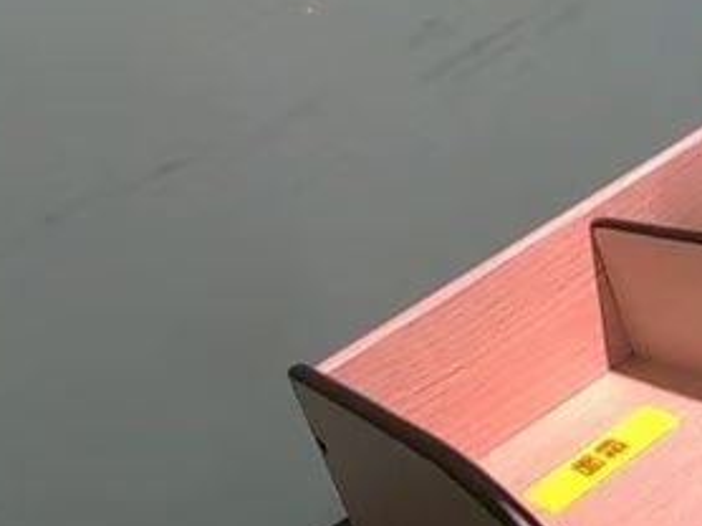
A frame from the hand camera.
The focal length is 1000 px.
- Estimate the true distance between pixel (367,183) and pixel (180,79). Use millimetres.
= 95
- How far off is pixel (523,140) from whoever took this picture, in millimetres?
= 456
- Can you tell how far pixel (241,117) is from the camera, in millimetres?
= 396
- Which is closer to where the photo was taken from, pixel (82,31) or pixel (693,59)?
= pixel (82,31)
- Can you measure pixel (273,373) to pixel (82,31), in millimetres?
= 168
- Can you estimate how far pixel (693,59) is from pixel (523,140), in millimetres?
= 96
